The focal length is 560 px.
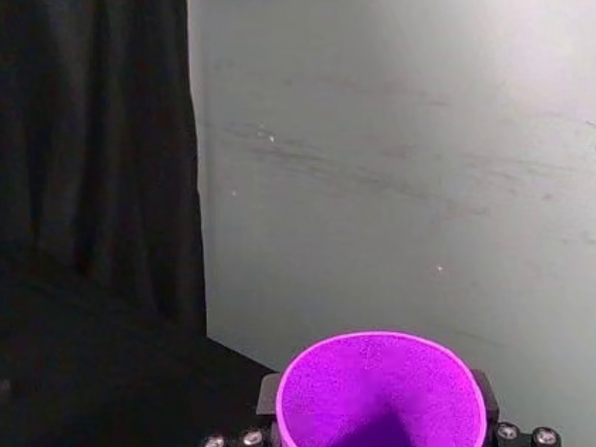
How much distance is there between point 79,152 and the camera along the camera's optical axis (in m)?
0.952

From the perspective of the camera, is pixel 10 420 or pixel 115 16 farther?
pixel 115 16

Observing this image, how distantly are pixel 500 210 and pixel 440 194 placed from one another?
0.283ft

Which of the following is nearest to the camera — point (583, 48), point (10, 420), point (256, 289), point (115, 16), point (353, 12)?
point (10, 420)

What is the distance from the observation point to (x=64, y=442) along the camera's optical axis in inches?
21.08

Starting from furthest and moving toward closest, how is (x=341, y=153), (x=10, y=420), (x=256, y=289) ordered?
(x=256, y=289) > (x=341, y=153) > (x=10, y=420)

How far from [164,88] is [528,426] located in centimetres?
78.6

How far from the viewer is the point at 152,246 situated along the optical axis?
1.060 m

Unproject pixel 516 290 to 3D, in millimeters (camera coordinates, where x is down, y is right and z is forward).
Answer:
(91, 295, 740)

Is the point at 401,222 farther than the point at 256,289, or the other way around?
the point at 256,289

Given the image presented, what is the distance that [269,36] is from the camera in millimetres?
888

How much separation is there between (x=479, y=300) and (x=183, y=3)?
686 millimetres

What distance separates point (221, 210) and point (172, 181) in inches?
4.14

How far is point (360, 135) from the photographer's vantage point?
82.8 cm

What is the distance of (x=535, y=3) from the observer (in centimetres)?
63.2

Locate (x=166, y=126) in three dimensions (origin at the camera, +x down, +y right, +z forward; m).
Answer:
(-0.171, -0.230, 0.988)

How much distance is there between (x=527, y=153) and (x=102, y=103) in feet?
2.249

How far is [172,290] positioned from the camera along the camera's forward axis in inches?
42.48

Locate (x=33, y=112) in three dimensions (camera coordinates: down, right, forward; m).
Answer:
(-0.176, -0.417, 0.896)

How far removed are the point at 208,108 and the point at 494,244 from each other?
0.559 m

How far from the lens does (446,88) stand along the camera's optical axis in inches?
28.60

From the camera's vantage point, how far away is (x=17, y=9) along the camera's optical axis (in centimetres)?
85.0

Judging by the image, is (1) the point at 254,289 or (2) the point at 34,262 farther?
(1) the point at 254,289
